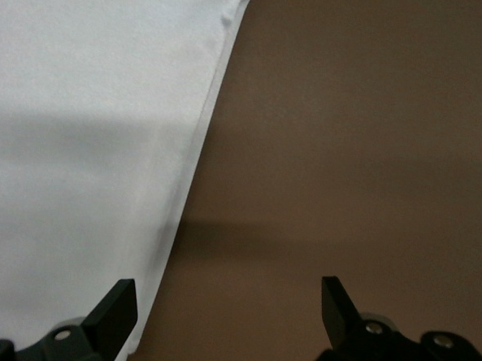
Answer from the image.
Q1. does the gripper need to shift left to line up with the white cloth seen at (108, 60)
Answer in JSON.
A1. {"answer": true}

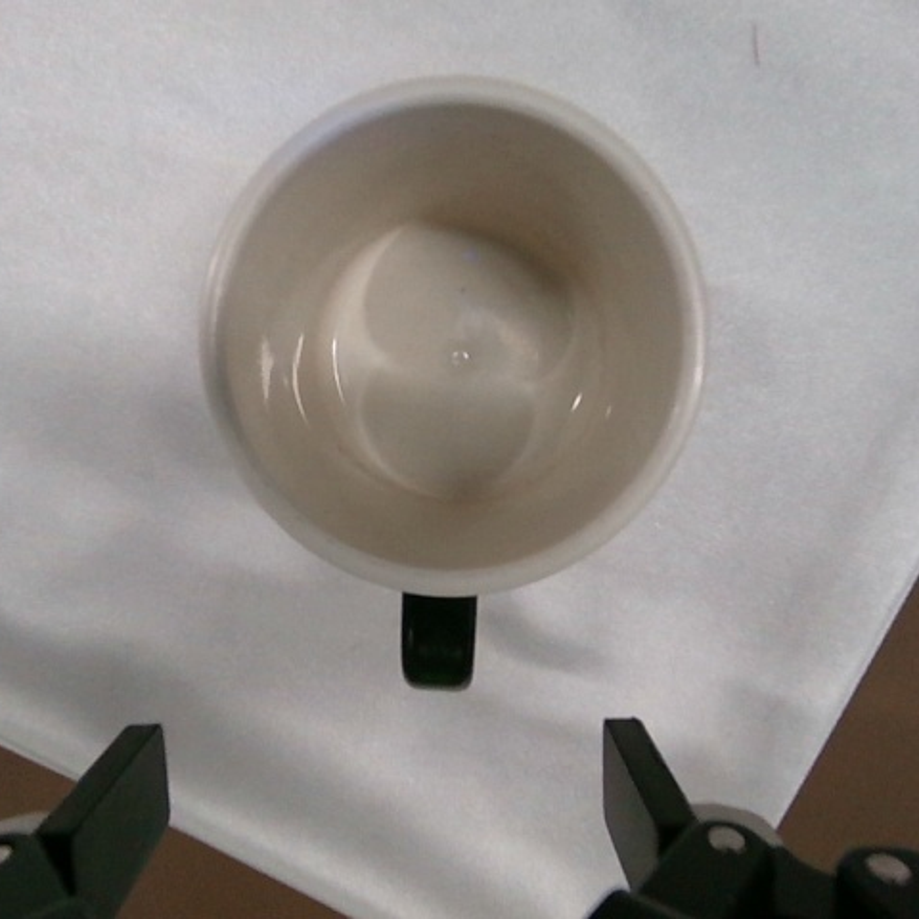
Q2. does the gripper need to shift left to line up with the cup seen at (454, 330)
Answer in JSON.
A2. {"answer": false}

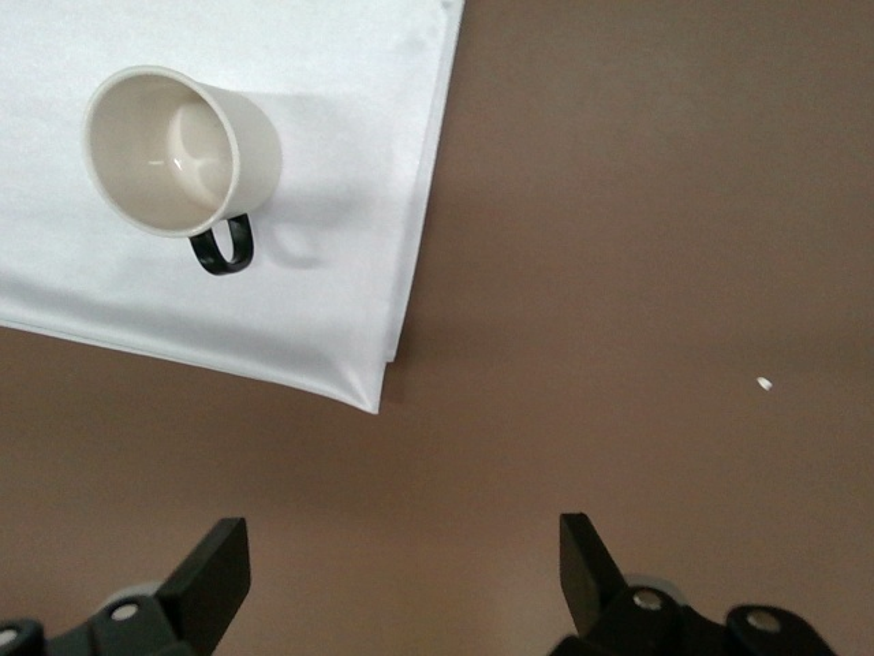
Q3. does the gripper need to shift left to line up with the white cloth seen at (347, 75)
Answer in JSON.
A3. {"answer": true}

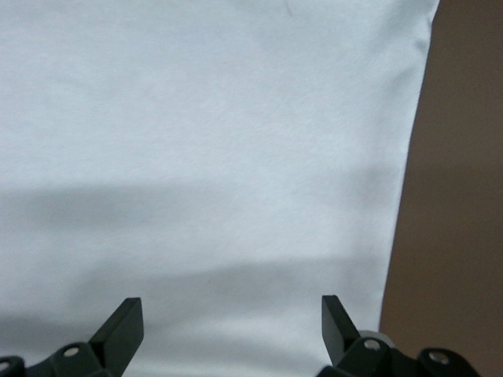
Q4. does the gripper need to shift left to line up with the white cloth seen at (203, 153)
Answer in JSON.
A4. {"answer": true}

